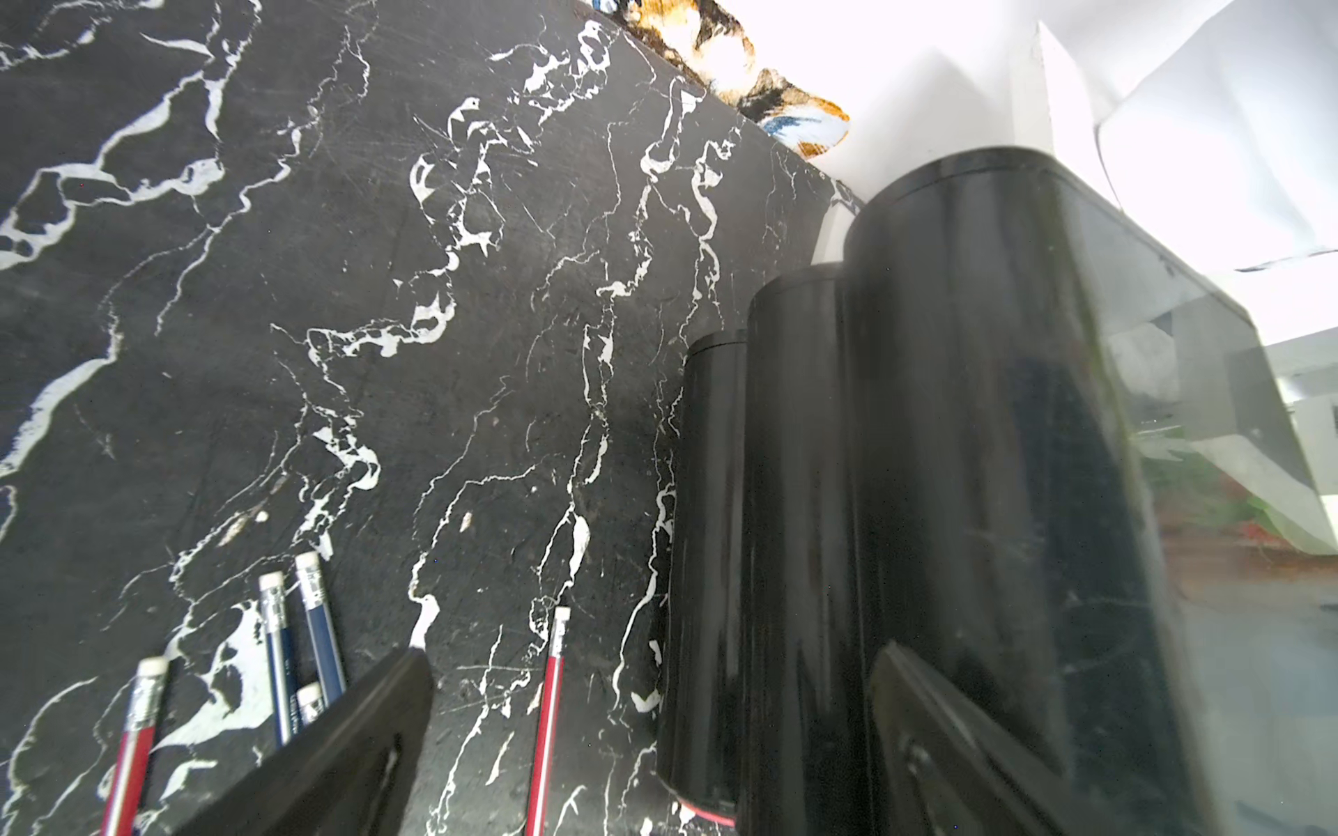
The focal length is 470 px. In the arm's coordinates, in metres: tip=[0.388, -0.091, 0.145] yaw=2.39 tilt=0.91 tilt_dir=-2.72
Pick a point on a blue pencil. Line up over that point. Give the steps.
Blue pencil: at (309, 561)
Going straight down, the gripper lands at: (520, 630)
Gap right in the picture ~ -0.083 m
Gap up in the picture ~ 0.025 m
Picture right, in the arm's axes = (cos(yaw), sin(yaw)) = (cos(2.39), sin(2.39)) = (-0.731, 0.683)
Picture up, in the arm's axes = (-sin(yaw), cos(yaw)) = (-0.683, -0.731)
Move = gap right * picture right + gap up * picture up = -0.083 * (-0.731, 0.683) + 0.025 * (-0.683, -0.731) = (0.044, -0.075) m
Goal = tip + move = (0.388, -0.091) + (0.044, -0.075) = (0.432, -0.166) m
Length of the move = sqrt(0.044**2 + (-0.075)**2) = 0.087 m
Lined up to begin with (within 0.02 m)? 0.087 >= 0.02, so no
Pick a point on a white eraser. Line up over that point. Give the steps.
White eraser: at (150, 666)
Going straight down, the gripper lands at: (520, 630)
Gap right in the picture ~ -0.119 m
Gap up in the picture ~ -0.006 m
Picture right, in the arm's axes = (cos(yaw), sin(yaw)) = (cos(2.39), sin(2.39)) = (-0.731, 0.683)
Picture up, in the arm's axes = (-sin(yaw), cos(yaw)) = (-0.683, -0.731)
Move = gap right * picture right + gap up * picture up = -0.119 * (-0.731, 0.683) + (-0.006) * (-0.683, -0.731) = (0.091, -0.077) m
Goal = tip + move = (0.388, -0.091) + (0.091, -0.077) = (0.479, -0.168) m
Length of the move = sqrt(0.091**2 + (-0.077)**2) = 0.119 m
Lined up to begin with (within 0.02 m)? 0.119 >= 0.02, so no
